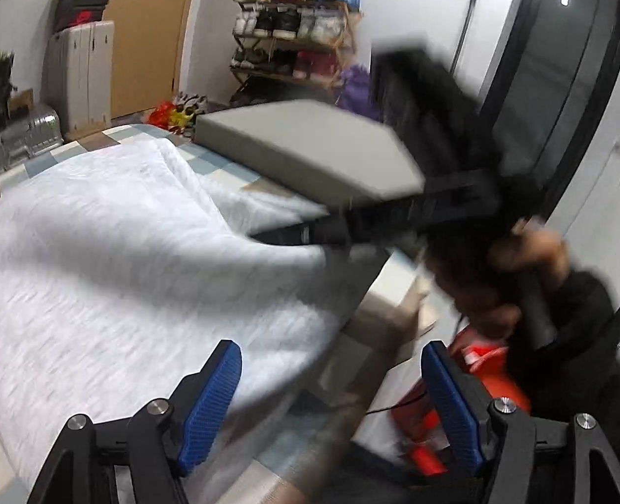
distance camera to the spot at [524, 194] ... 140 mm
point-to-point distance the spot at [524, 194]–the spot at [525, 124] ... 2048 mm
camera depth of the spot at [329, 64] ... 1218 mm
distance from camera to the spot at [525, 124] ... 1521 mm
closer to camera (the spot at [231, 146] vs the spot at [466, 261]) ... the spot at [466, 261]
